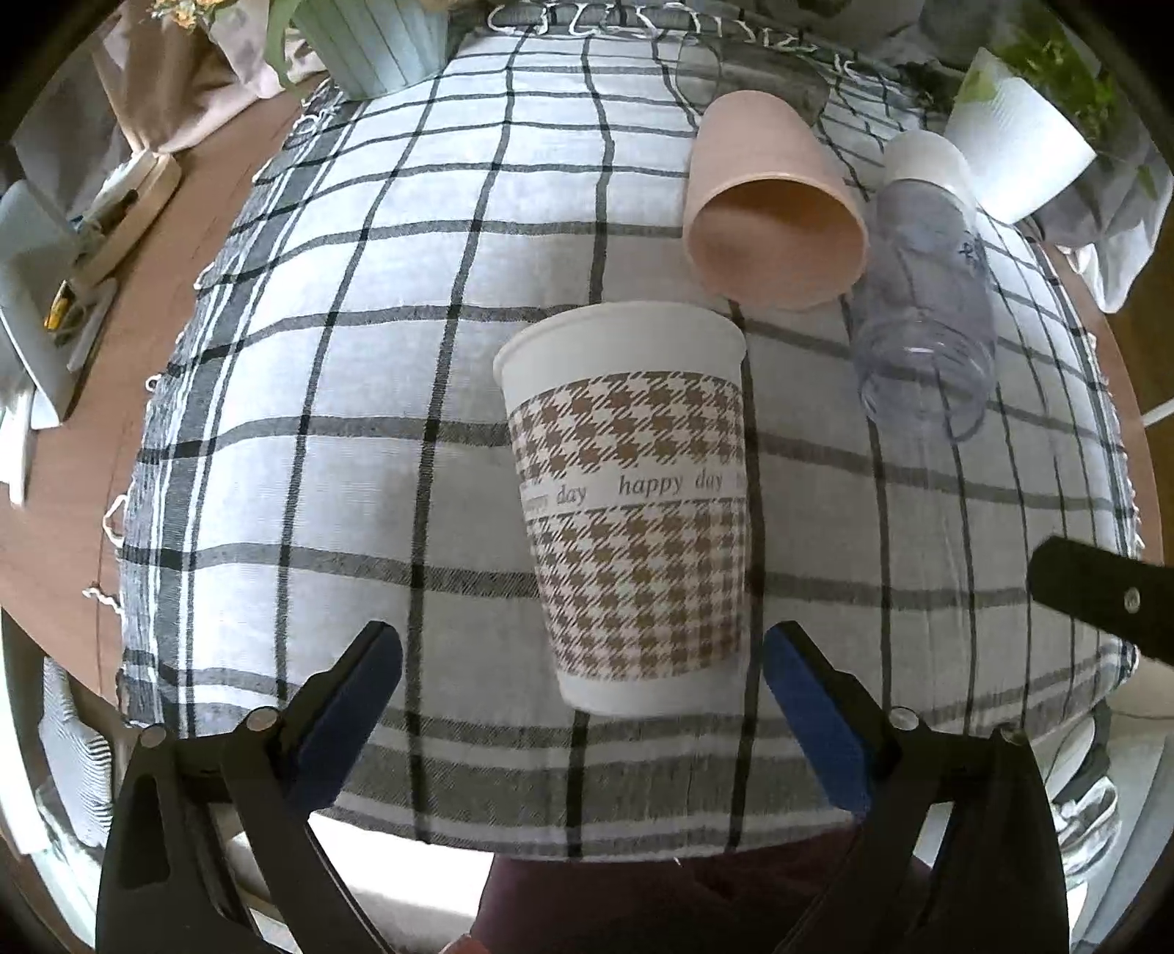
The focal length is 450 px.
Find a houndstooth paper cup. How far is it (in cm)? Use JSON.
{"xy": [635, 507], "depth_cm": 9.5}
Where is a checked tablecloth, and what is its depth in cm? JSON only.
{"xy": [367, 368], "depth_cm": 16.7}
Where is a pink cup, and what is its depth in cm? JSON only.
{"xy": [771, 213], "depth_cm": 16.1}
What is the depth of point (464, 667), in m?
0.143
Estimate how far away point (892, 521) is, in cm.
15.5
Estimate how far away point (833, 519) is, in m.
0.155
